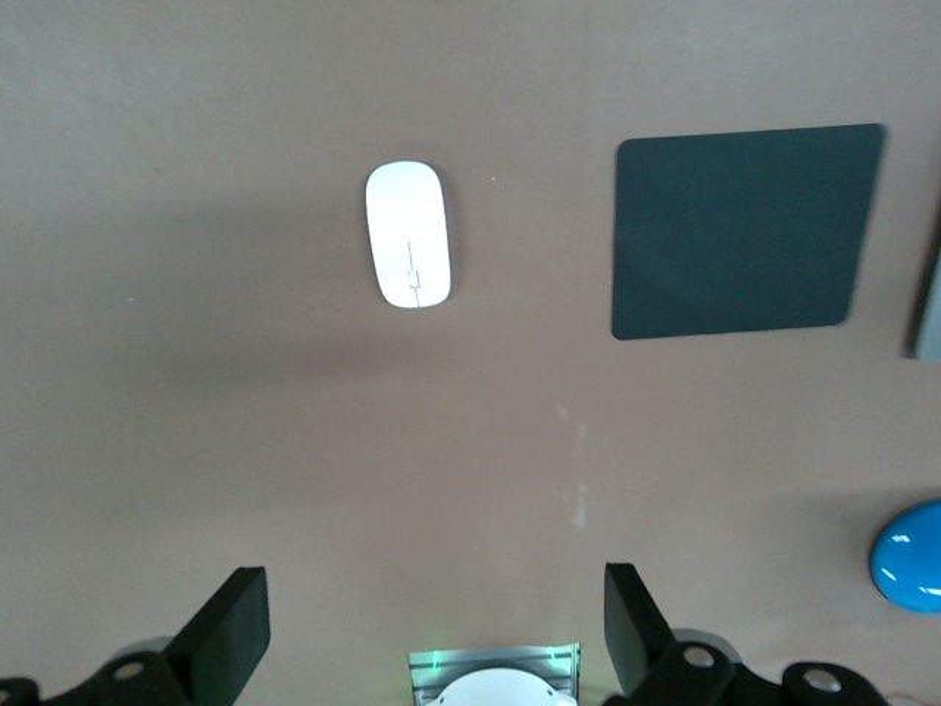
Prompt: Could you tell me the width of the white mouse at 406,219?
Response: 57 mm

